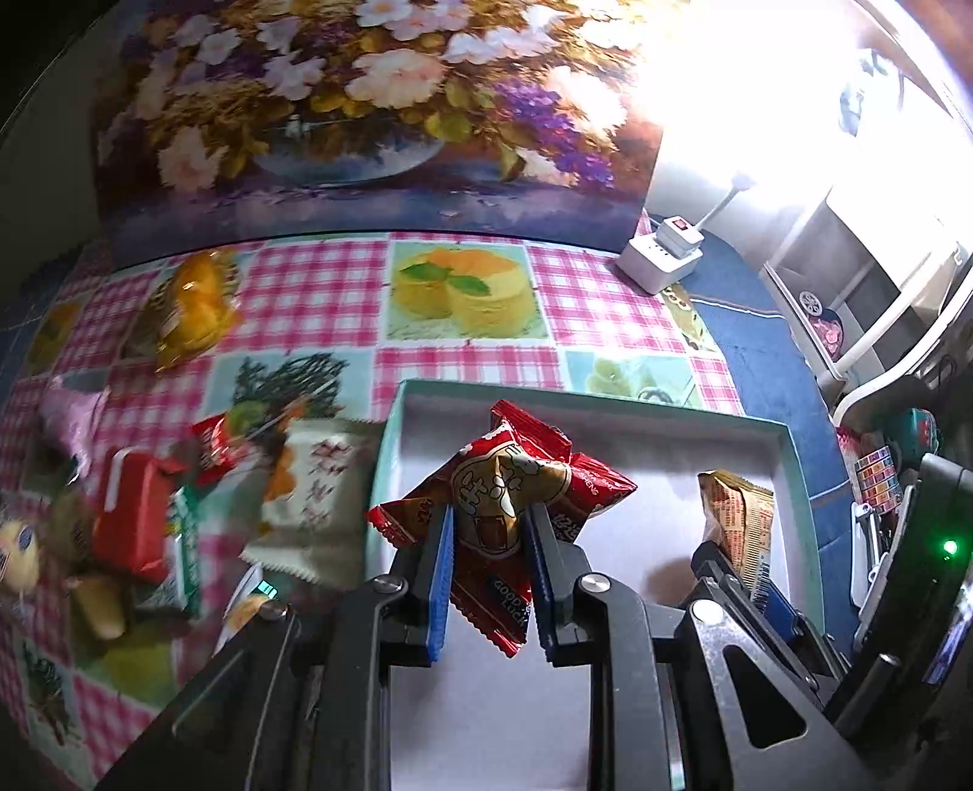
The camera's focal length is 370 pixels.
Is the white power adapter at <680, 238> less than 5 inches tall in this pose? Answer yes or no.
Yes.
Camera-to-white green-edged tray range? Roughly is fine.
I'd estimate 5 inches.
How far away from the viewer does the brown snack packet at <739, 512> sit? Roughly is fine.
The camera is 6 inches from the brown snack packet at <739, 512>.
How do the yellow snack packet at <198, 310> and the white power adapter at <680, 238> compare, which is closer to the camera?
The yellow snack packet is nearer the lens.
